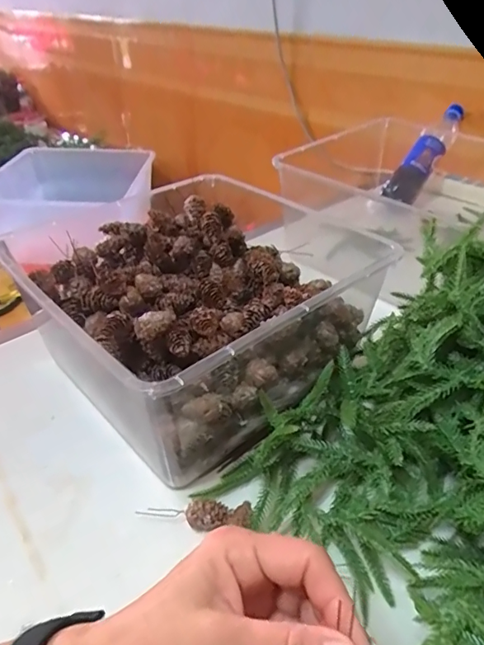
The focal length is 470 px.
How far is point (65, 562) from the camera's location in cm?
35.5

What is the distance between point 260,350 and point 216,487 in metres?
0.123

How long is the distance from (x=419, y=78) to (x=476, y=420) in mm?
1021

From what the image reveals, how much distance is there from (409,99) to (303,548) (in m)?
1.175

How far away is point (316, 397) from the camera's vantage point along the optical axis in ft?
1.342

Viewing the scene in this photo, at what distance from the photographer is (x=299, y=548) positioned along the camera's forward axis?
227mm

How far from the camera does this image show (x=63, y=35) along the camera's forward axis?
6.016ft

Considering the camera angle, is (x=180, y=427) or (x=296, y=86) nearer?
(x=180, y=427)

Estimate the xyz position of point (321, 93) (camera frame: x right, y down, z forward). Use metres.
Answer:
(0.194, -0.561, 1.155)

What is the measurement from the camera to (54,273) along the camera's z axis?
0.466m

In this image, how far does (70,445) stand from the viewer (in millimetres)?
436

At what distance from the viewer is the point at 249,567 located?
22.7 cm

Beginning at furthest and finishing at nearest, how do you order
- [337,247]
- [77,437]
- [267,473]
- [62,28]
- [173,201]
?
[62,28], [337,247], [173,201], [77,437], [267,473]

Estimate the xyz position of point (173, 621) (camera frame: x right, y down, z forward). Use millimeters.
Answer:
(-30, 130, 208)

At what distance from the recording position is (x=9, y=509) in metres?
0.400

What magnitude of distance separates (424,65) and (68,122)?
165.4 cm

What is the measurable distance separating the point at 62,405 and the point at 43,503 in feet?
0.359

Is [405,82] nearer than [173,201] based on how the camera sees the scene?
No

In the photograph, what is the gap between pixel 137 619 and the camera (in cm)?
21.6

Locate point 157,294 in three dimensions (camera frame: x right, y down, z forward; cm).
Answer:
(-8.3, -2.7, 46.1)

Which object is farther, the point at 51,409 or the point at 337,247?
the point at 337,247

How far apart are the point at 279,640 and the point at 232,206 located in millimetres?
508

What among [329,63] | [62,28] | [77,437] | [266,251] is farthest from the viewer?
[62,28]
